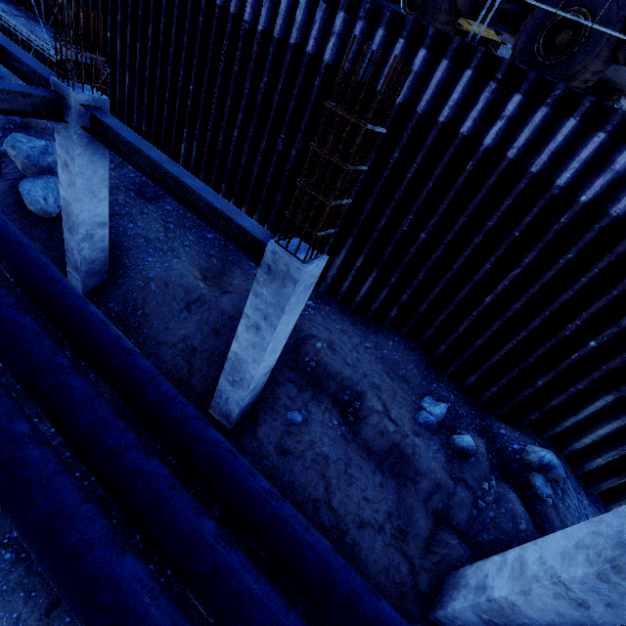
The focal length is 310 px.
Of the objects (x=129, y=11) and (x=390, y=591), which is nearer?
(x=390, y=591)

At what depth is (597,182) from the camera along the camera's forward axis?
5.41 metres

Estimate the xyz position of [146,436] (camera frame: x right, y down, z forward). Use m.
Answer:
(-3.19, 2.36, 5.98)

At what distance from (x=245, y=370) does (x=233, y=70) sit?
26.8ft

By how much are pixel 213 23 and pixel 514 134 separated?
26.0 feet

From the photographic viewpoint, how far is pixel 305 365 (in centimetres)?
720

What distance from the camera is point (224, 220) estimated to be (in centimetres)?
464

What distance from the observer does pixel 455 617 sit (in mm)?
4613

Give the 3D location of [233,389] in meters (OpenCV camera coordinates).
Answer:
(-1.42, 1.37, 5.59)

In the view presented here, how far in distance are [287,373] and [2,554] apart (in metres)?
4.97

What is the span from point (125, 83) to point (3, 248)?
27.1 feet

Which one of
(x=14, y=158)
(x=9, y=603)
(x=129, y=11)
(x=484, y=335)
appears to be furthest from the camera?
(x=129, y=11)

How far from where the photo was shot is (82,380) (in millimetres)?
4648

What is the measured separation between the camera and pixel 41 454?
3814 millimetres

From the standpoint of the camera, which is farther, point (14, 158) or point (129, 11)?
point (129, 11)

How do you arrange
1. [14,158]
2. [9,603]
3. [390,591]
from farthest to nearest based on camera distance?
[14,158] → [390,591] → [9,603]

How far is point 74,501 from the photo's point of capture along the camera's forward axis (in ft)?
11.8

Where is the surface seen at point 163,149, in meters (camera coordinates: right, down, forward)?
(-5.09, -5.59, 10.68)

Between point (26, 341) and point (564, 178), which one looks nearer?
point (26, 341)

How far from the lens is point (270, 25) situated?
7.49 metres

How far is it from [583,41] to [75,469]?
12.4 metres

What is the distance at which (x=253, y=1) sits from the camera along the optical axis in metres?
7.42

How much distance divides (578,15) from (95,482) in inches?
493
